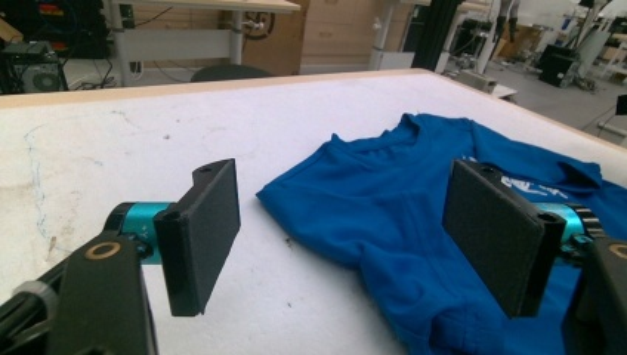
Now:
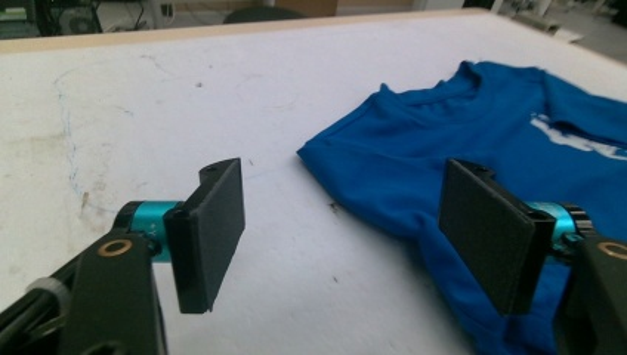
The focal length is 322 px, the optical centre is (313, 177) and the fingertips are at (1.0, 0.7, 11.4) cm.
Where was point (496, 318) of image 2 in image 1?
[424, 324]
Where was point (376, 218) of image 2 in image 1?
[325, 248]
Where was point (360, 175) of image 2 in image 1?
[312, 213]
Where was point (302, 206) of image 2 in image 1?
[260, 242]
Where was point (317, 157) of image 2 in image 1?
[274, 198]
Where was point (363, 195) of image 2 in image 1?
[314, 230]
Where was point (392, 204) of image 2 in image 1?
[339, 236]
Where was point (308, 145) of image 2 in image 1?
[266, 188]
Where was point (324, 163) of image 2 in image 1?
[280, 203]
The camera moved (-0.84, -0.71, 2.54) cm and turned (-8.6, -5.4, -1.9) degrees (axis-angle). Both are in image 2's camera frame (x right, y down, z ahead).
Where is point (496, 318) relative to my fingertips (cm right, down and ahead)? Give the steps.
Match in image 1: (424, 324)
Lens distortion: small
With the camera's turn undone = (424, 324) rotated by (8.6, 5.4, 1.9) degrees = (448, 277)
Shift in x = 448 - 496 = -48 px
Pixels from centre = 448 - 313 = 135 px
Depth = (focal length * move right - pixels from centre * move ahead) / shift = (322 * (-0.84) - 135 * 2.54) / (-48) = (-270.48 - 342.9) / (-48) = -613.38 / (-48) = 12.8 cm
Right of the camera = (x - centre x) * depth / focal length = (496 - 313) * 12.8 / 322 = 7.3 cm
Down from the camera = (y - centre y) * depth / focal length = (318 - 177) * 12.8 / 322 = 5.6 cm
Offset = (right, down, depth) - fingertips = (7.3, 5.6, 12.8) - (1.0, 0.7, 11.4) = (6.3, 4.9, 1.4) cm
Between the fingers? no
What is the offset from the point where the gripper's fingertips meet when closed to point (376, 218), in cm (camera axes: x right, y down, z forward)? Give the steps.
Match in image 1: (325, 248)
Lens distortion: small
With the camera's turn undone = (325, 248) rotated by (8.6, 5.4, 1.9) degrees = (354, 200)
Shift in x = 354 - 376 = -22 px
Pixels from centre = 354 - 313 = 41 px
Depth = (focal length * move right - pixels from centre * move ahead) / shift = (322 * (-0.84) - 41 * 2.54) / (-22) = (-270.48 - 104.14) / (-22) = -374.62 / (-22) = 17.0 cm
Right of the camera = (x - centre x) * depth / focal length = (376 - 313) * 17.0 / 322 = 3.3 cm
Down from the camera = (y - centre y) * depth / focal length = (218 - 177) * 17.0 / 322 = 2.2 cm
Offset = (right, down, depth) - fingertips = (3.3, 2.2, 17.0) - (1.0, 0.7, 11.4) = (2.3, 1.5, 5.6) cm
Between the fingers? no
